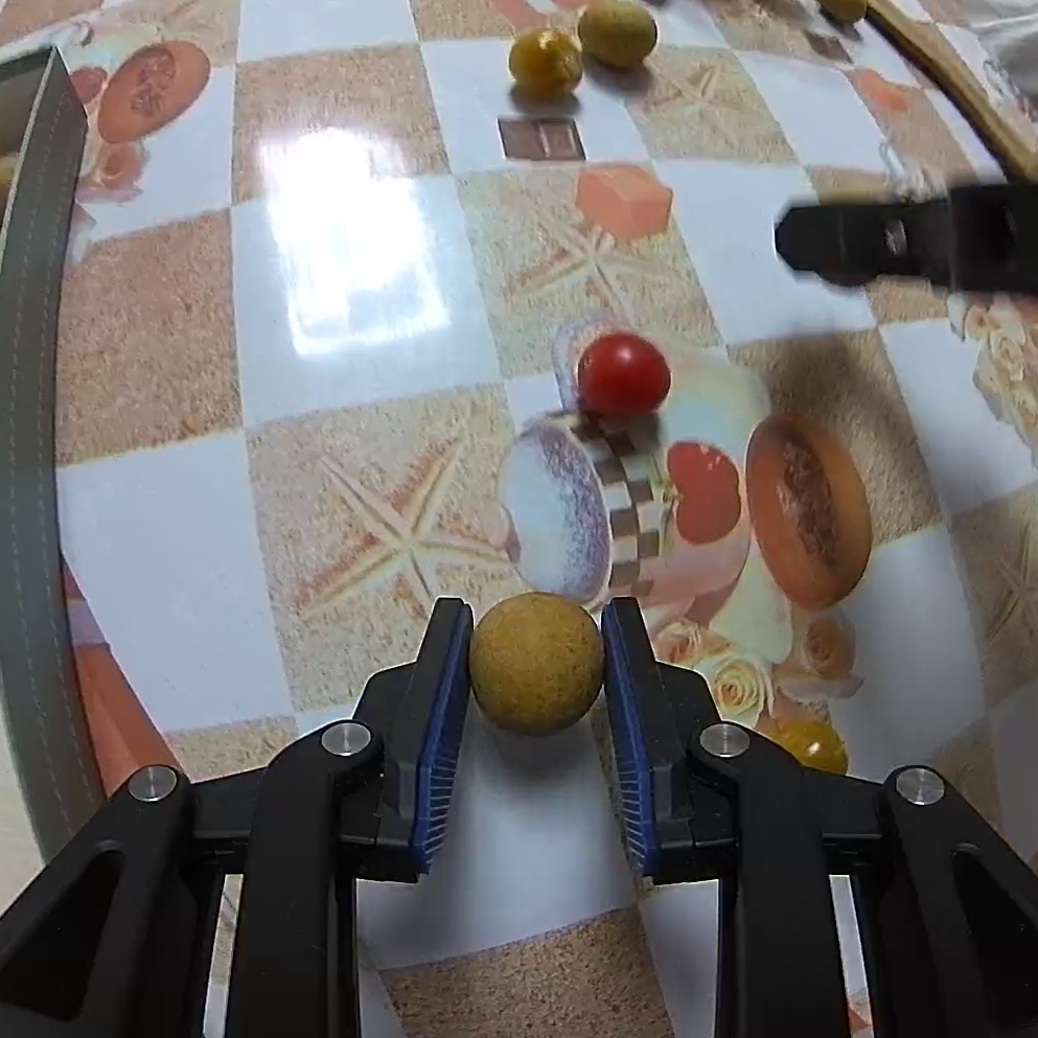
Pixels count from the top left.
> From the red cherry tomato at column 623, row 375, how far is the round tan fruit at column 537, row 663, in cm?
Somewhere around 7.0 centimeters.
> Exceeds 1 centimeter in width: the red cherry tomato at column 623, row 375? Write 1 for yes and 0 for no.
1
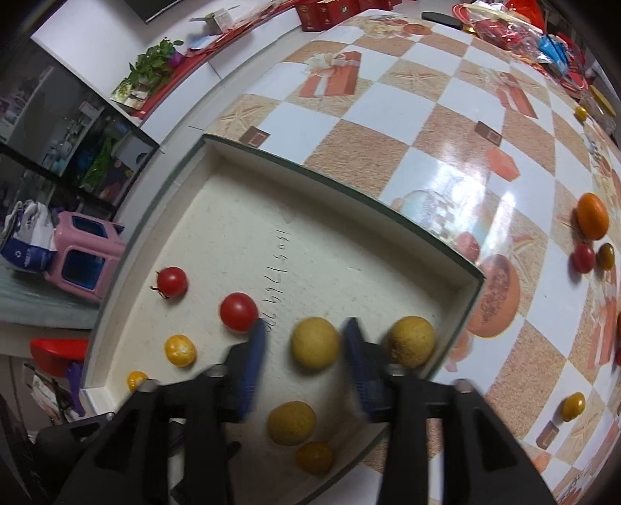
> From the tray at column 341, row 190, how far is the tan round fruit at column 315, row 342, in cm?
Somewhere around 7.6 centimeters.
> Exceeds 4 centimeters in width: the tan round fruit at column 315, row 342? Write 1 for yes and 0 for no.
0
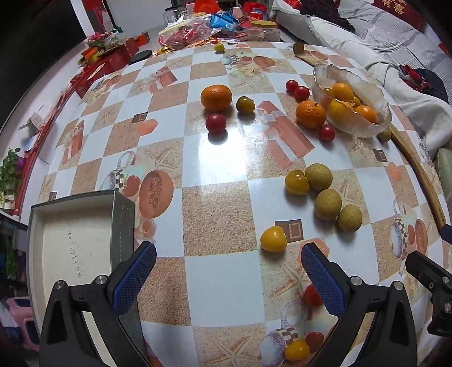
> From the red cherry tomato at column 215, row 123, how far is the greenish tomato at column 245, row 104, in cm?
Somewhere around 4.5 centimeters.
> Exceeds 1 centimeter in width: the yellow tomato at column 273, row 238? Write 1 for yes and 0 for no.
1
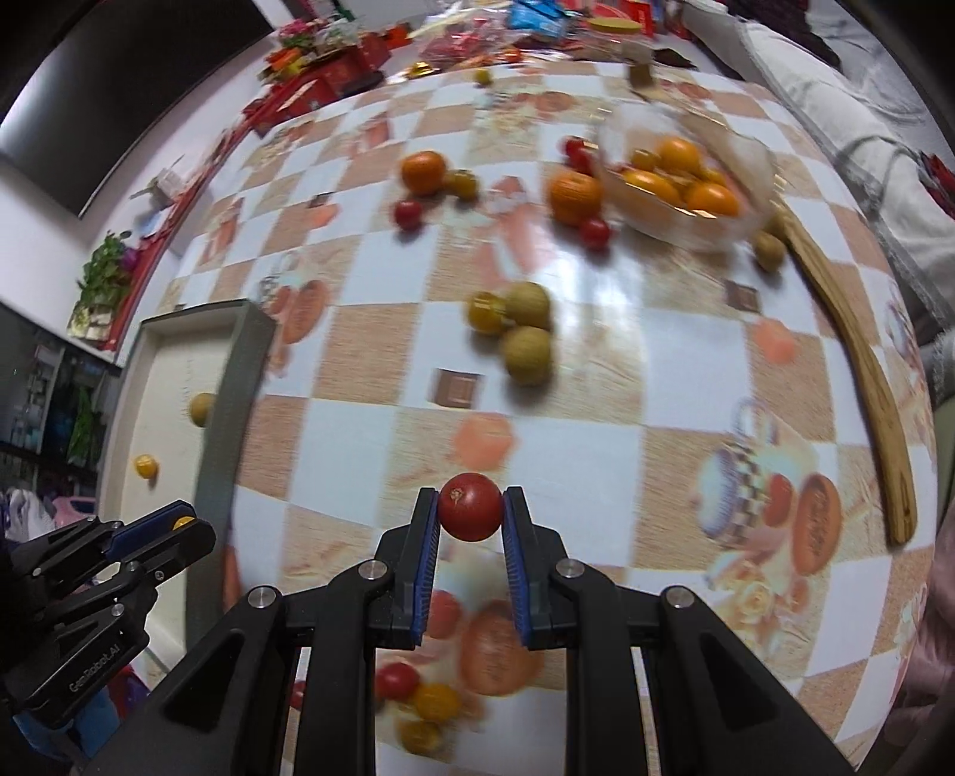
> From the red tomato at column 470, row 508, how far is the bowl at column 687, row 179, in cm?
Somewhere around 22.5 centimeters.
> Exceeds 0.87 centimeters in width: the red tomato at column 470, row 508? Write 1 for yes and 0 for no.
1
